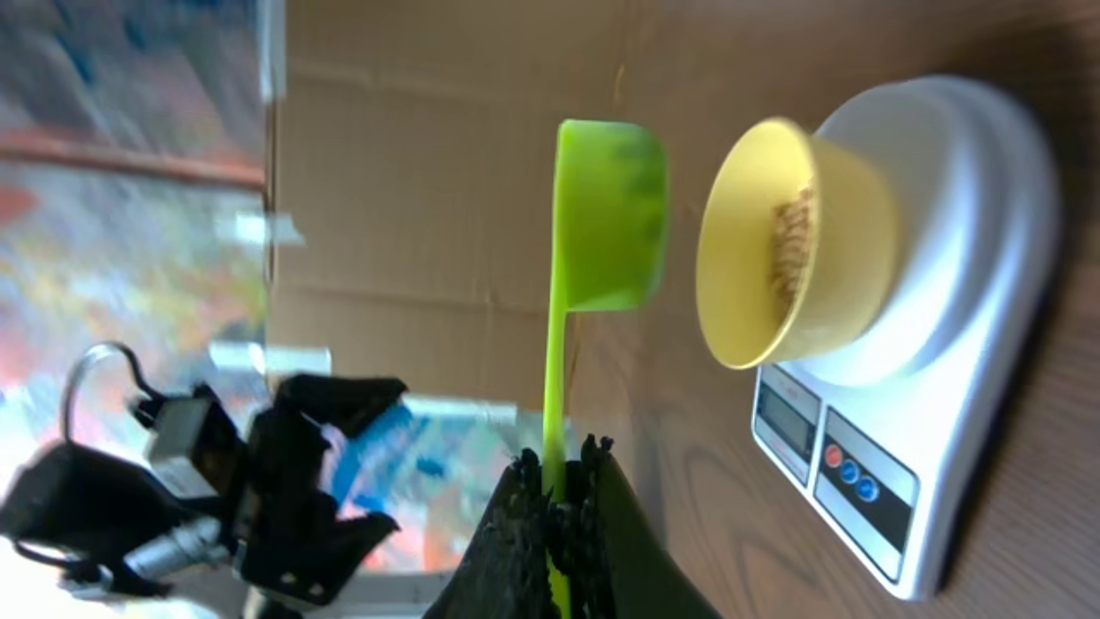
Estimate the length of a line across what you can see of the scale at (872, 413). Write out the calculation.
True span ≈ 21.5 cm
Endpoints: (849, 545), (964, 80)
Span in pixels = √((964 − 849)² + (545 − 80)²) = 479 px
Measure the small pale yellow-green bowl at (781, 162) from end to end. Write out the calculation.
True span ≈ 9.8 cm
Endpoints: (797, 126), (797, 356)
Span in pixels = 356 − 126 = 230 px
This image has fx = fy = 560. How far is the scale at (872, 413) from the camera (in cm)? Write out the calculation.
Distance from the camera = focal length × true span / span in pixels = 560 × 21.5 / 479 = 25.1 cm
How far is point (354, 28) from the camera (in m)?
0.926
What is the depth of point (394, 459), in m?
1.161
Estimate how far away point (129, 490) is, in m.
0.336
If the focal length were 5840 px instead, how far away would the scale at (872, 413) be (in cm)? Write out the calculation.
Distance from the camera = focal length × true span / span in pixels = 5840 × 21.5 / 479 = 262.1 cm
